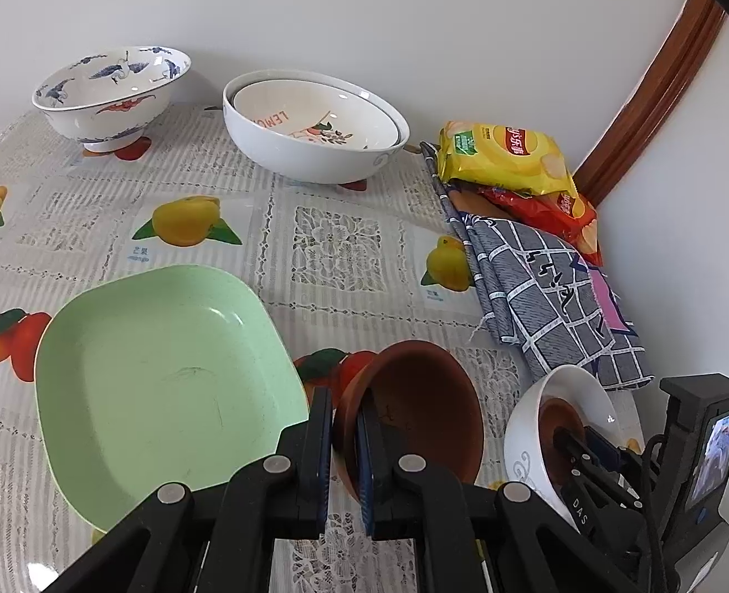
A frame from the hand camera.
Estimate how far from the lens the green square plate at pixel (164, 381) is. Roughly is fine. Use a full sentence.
The range from the camera to the green square plate at pixel (164, 381) is 167 millimeters.
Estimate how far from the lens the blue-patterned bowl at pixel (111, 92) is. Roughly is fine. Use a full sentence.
The range from the camera to the blue-patterned bowl at pixel (111, 92) is 275 millimeters.
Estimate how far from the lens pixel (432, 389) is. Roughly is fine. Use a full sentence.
The range from the camera to pixel (432, 389) is 133 millimeters.
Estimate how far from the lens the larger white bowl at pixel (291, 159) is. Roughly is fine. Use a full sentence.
The range from the camera to the larger white bowl at pixel (291, 159) is 269 millimeters.
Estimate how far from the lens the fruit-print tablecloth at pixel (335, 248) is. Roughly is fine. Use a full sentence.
The range from the camera to the fruit-print tablecloth at pixel (335, 248) is 289 millimeters.
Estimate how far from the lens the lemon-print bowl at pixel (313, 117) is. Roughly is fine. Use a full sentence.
The range from the camera to the lemon-print bowl at pixel (313, 117) is 378 millimeters.
